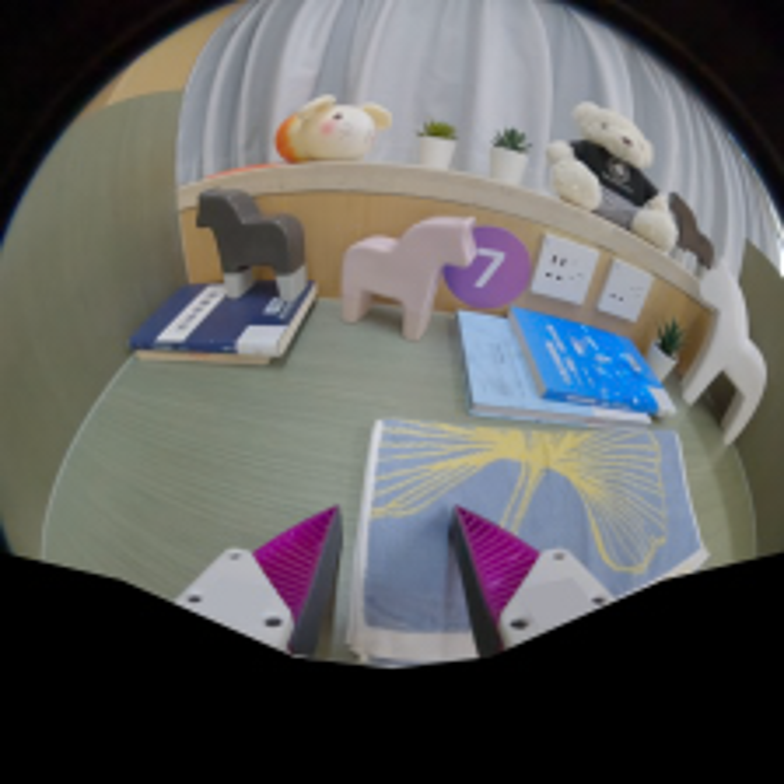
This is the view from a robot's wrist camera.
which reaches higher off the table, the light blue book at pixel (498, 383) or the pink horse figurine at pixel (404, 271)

the pink horse figurine

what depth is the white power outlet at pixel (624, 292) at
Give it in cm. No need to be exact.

34cm

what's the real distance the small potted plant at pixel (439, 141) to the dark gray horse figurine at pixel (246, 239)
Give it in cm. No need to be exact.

32cm

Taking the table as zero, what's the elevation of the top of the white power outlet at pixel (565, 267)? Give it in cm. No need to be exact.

14cm

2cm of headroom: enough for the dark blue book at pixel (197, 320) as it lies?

no

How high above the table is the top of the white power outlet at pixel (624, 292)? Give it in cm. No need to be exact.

14cm

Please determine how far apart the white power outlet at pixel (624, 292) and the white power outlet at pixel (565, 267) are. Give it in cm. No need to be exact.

12cm

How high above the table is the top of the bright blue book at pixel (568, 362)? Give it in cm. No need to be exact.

3cm

